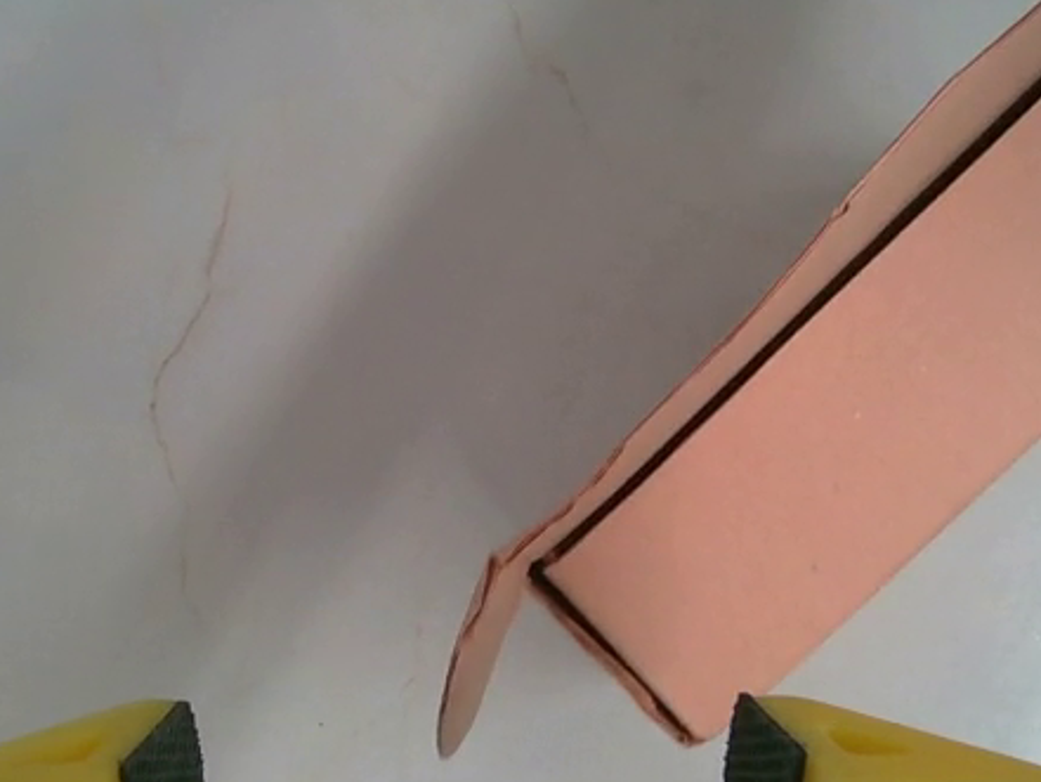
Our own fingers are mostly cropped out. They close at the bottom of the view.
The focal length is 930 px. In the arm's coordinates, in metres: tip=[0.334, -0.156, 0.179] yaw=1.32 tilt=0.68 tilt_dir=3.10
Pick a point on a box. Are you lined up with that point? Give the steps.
Box: pixel (1020, 237)
Spot straight below the gripper: (562, 654)
Error right in the image ≈ 0.080 m
Error up in the image ≈ 0.068 m
Image right, in the arm's axes = (cos(yaw), sin(yaw)) = (cos(1.32), sin(1.32)) = (0.248, 0.969)
Image up, in the arm's axes = (-sin(yaw), cos(yaw)) = (-0.969, 0.248)
Move = error right × image right + error up × image up = 0.080 × (0.248, 0.969) + 0.068 × (-0.969, 0.248) = (-0.046, 0.094) m
New position = tip + move = (0.334, -0.156) + (-0.046, 0.094) = (0.288, -0.062) m
Length of the move = √((-0.046)² + 0.094²) = 0.105 m
Lined up (within 0.02 m)? 0.105 ≥ 0.02, so no
